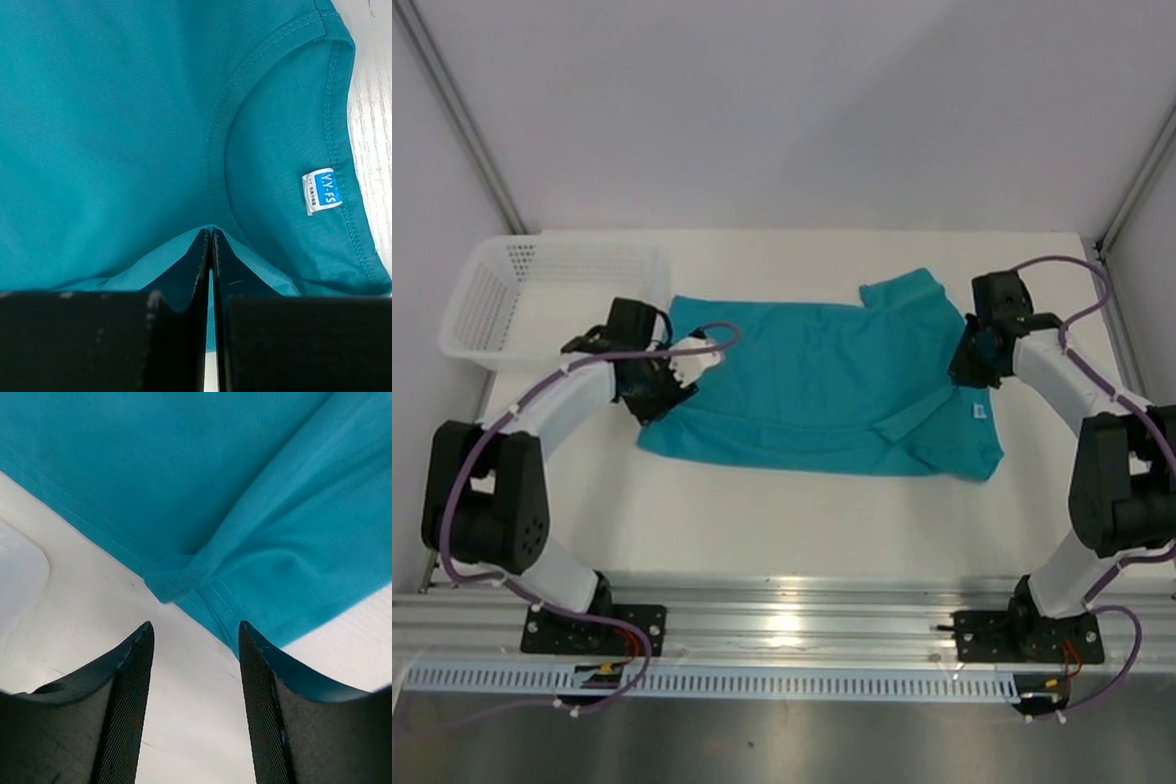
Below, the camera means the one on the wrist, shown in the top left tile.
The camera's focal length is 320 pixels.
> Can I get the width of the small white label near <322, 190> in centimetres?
Looks like 2.1 cm.
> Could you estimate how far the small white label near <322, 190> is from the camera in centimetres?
Close to 20.0 cm.
